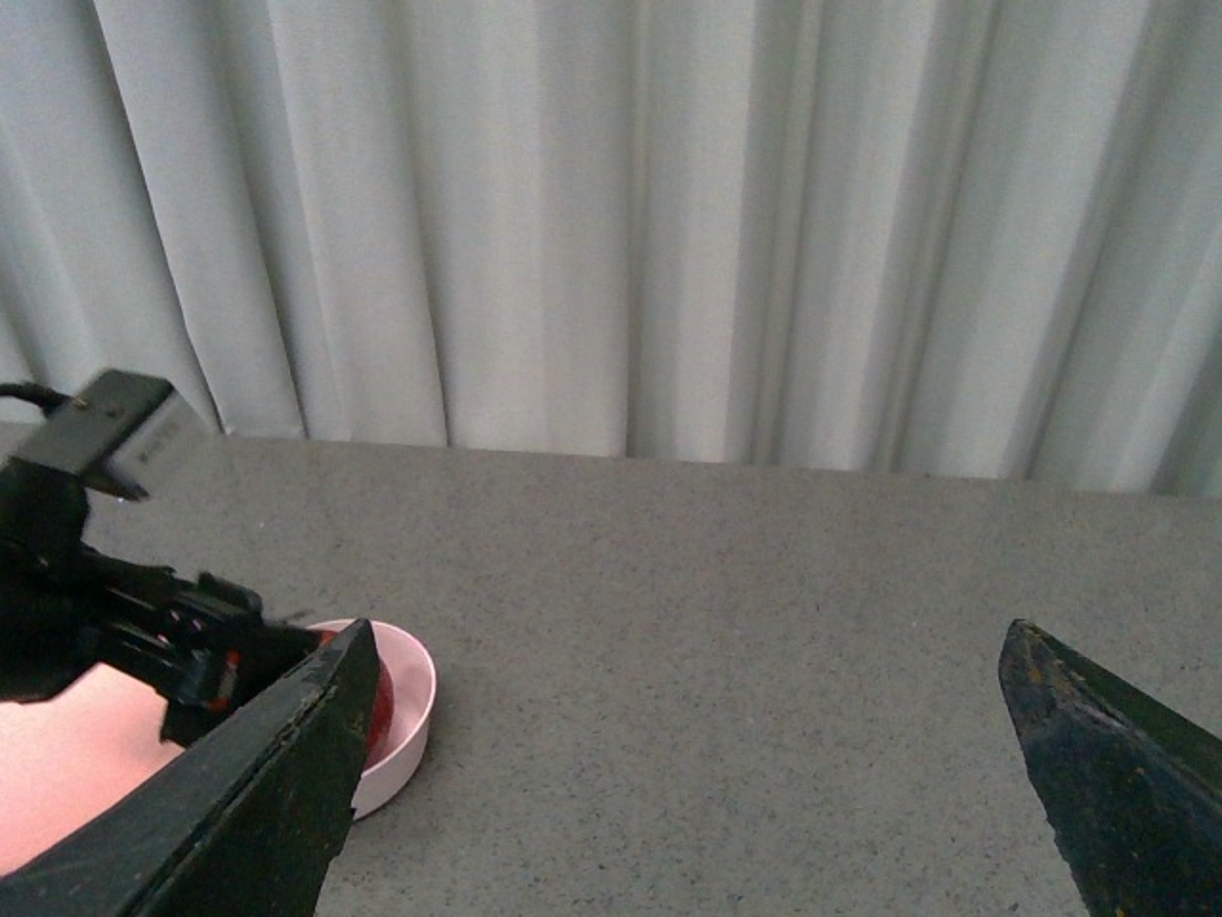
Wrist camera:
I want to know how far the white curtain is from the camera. Approximately 0.622 m.
